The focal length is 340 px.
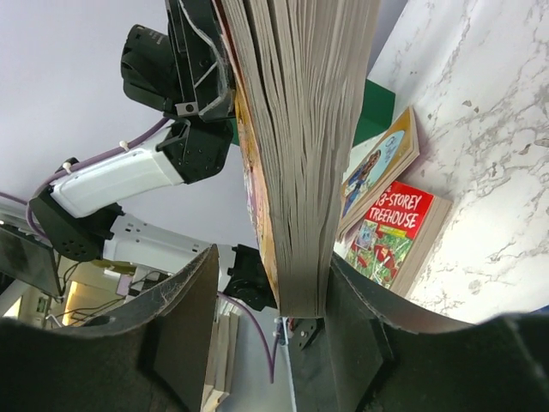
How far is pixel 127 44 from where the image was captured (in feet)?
1.022

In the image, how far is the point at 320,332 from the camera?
0.507 m

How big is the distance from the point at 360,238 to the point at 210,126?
25.3cm

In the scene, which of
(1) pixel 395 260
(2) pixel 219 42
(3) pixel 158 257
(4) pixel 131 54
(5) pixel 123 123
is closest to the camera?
(2) pixel 219 42

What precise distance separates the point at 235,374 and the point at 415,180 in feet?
2.087

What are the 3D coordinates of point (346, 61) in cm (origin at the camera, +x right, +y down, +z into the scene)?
(1.9, -3.7, 8.5)

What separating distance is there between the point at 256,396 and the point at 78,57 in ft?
2.506

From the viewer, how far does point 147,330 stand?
0.065m

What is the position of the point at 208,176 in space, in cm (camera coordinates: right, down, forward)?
(-7.4, -3.5, 39.0)

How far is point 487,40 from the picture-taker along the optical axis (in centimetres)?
38.7

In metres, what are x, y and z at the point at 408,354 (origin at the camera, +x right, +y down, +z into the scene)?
(0.021, 0.023, 0.052)

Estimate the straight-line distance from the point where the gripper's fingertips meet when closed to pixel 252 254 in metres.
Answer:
0.432

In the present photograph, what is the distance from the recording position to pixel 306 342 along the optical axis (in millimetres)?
523

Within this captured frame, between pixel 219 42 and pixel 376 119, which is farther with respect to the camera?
pixel 376 119

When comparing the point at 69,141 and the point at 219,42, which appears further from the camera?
the point at 69,141

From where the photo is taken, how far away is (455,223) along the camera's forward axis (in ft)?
1.106

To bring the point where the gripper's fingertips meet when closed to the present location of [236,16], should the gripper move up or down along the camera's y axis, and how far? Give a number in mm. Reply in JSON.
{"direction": "up", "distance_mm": 65}

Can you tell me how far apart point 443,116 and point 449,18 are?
18.0cm

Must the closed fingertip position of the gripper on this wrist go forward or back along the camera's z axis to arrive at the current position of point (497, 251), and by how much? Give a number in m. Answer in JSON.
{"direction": "forward", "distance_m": 0.135}

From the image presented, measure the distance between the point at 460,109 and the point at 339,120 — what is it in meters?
0.372

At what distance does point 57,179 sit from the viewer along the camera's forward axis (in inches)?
17.66

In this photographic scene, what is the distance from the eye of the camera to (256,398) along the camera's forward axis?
637mm

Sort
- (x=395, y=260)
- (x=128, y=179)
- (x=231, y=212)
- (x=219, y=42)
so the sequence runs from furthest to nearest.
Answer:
(x=231, y=212) → (x=128, y=179) → (x=395, y=260) → (x=219, y=42)

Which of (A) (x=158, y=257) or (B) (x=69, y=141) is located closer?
(A) (x=158, y=257)

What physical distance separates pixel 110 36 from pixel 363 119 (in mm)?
529

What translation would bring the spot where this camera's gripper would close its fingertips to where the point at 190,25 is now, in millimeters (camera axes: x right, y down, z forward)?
(-58, -152, 92)

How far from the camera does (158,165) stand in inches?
15.43
